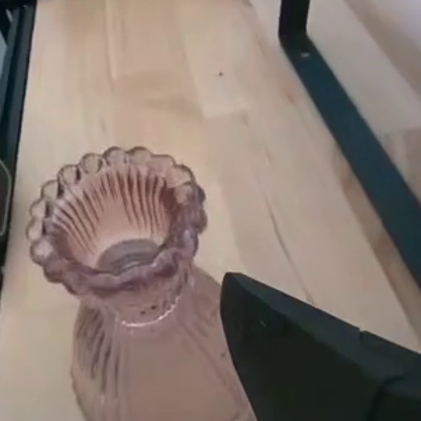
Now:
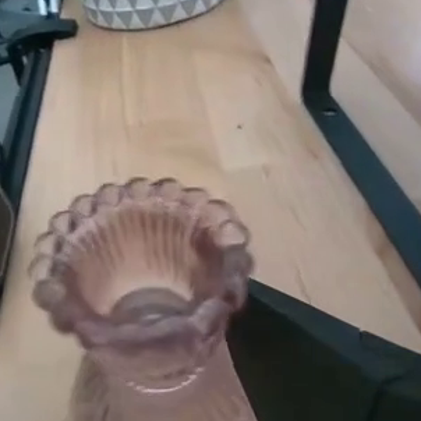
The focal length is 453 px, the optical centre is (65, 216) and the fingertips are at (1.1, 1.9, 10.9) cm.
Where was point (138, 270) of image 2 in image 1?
[120, 226]
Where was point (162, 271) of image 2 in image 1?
[140, 224]
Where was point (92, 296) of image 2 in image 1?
[80, 250]
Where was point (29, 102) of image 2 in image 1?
[17, 62]
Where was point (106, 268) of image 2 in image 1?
[92, 226]
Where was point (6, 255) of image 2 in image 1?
[6, 215]
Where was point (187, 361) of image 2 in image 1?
[156, 299]
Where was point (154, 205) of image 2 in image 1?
[129, 170]
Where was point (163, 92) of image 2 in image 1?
[146, 43]
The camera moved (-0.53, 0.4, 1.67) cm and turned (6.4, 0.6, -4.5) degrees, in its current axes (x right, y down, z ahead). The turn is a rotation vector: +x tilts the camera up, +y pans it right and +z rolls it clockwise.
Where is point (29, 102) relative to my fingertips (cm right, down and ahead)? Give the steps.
In image 1: (17, 62)
Lens distortion: small
With the camera's turn undone = (17, 62) rotated by (-6.4, -0.6, 4.5) degrees = (24, 113)
Parallax in y = 113 - 102 = 11 px
Pixels from centre = 113 - 216 = -103 px
Depth = (focal length * move down - pixels from centre * move ahead) / parallax = (453 * 0.4 - (-103) * 1.67) / 11 = (181.2 - (-172.01)) / 11 = 353.21 / 11 = 32.1 cm
Right of the camera = (x - centre x) * depth / focal length = (29 - 65) * 32.1 / 453 = -2.6 cm
Down from the camera = (y - centre y) * depth / focal length = (102 - 216) * 32.1 / 453 = -8.1 cm
From the fingertips = (right, down, depth) - fingertips = (-2.6, -8.1, 32.1) - (1.1, 1.9, 10.9) = (-3.7, -10.0, 21.2) cm
Would the fingertips close on that exact spot? no
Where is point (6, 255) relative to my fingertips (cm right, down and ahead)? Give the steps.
In image 1: (6, 215)
Lens distortion: small
With the camera's turn undone = (6, 215) rotated by (-6.4, -0.6, 4.5) degrees = (-1, 261)
Parallax in x = -1 - 6 = -7 px, too small to triangulate
Depth by eye ~ 19.8 cm
Right of the camera = (x - centre x) * depth / focal length = (6 - 65) * 19.8 / 453 = -2.6 cm
Down from the camera = (y - centre y) * depth / focal length = (255 - 216) * 19.8 / 453 = 1.7 cm
From the fingertips = (right, down, depth) - fingertips = (-2.6, 1.7, 19.8) - (1.1, 1.9, 10.9) = (-3.7, -0.2, 8.9) cm
Would the fingertips close on that exact spot? no
